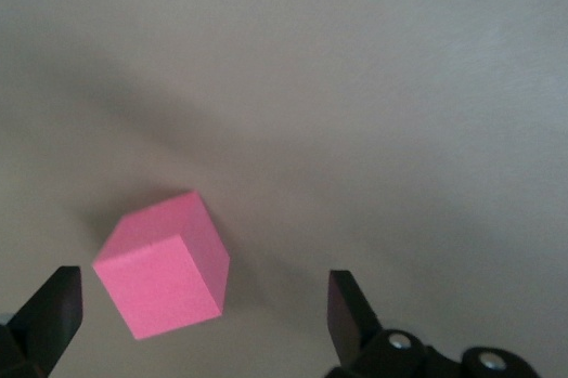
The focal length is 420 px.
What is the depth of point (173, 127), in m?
0.278
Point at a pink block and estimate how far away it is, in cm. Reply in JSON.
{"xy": [162, 263], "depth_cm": 24.0}
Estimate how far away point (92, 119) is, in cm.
28.2
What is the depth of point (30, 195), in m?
0.304
